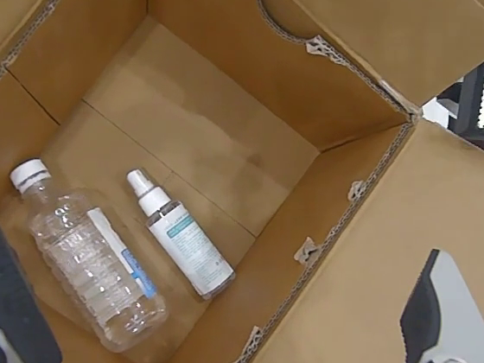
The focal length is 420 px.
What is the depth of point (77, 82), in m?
0.35
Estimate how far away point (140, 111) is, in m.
0.41
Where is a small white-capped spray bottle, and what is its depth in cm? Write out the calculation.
Position in the image: (182, 241)
Endpoints: (130, 172), (221, 289)
Size in the image = √((221 − 130)² + (289 − 172)²) = 148 px
Real size ≈ 14.1 cm
Depth = focal length × real size ÷ size in the image = 420 × 14.1 ÷ 148 = 40.0 cm
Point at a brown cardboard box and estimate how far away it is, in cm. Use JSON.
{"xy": [219, 31], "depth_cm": 35.3}
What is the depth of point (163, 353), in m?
0.41
